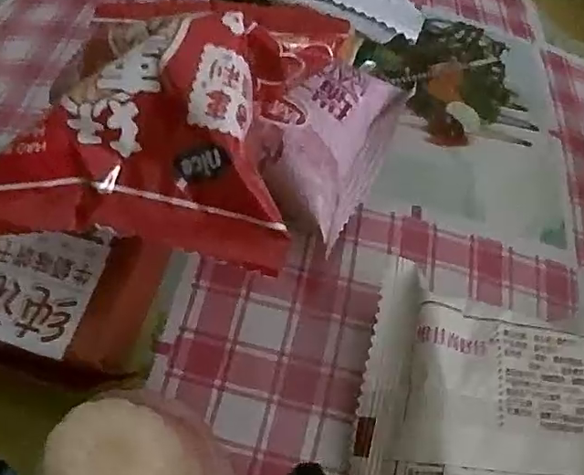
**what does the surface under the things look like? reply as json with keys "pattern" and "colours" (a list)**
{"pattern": "checked", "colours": ["pink", "white"]}

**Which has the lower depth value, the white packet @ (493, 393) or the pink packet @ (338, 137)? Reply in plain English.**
The white packet is closest.

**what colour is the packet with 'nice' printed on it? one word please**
red

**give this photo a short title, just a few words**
assorted wrapped snacks

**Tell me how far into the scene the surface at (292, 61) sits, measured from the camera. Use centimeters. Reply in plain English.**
The surface at (292, 61) sits about 12.4 centimeters away.

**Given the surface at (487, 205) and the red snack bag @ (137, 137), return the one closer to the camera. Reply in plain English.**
The closer one is the red snack bag @ (137, 137).

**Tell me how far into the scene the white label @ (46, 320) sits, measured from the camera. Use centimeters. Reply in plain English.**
Roughly 11.6 centimeters from the viewpoint.

